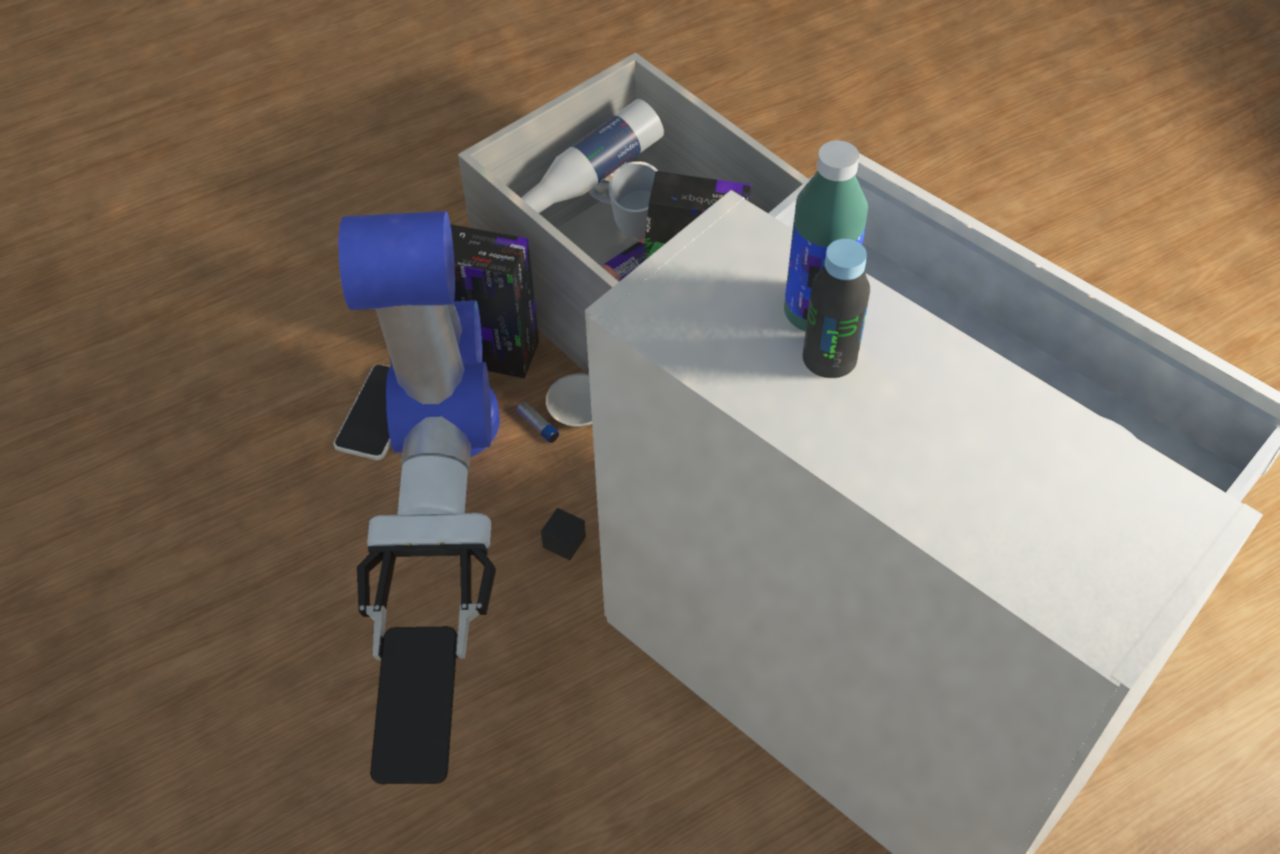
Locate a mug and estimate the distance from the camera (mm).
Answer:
(629,196), 1914 mm

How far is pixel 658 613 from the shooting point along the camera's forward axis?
1475 millimetres

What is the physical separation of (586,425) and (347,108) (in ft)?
2.410

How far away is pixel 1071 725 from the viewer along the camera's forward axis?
40.77 inches

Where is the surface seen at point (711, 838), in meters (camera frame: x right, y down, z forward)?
(0.075, 0.433, 1.449)

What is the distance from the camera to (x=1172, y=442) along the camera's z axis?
1.208 meters

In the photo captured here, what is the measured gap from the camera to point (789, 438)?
108.9cm

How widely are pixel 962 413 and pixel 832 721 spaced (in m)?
0.384

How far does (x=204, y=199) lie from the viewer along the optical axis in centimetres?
201.9

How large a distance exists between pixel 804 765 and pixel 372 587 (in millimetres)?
548

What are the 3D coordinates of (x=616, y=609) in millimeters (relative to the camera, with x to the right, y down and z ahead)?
(-27, 206, 1556)

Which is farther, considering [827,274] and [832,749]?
[832,749]

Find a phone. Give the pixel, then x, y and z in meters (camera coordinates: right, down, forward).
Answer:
(367,419), at (-0.350, -0.010, 1.768)

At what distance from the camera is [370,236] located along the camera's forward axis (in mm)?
1313

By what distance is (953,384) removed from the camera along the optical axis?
111.9cm

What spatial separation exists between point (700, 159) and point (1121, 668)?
3.530ft

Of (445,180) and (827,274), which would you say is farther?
(445,180)

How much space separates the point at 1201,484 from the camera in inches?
41.71

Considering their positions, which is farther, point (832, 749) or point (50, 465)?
point (50, 465)
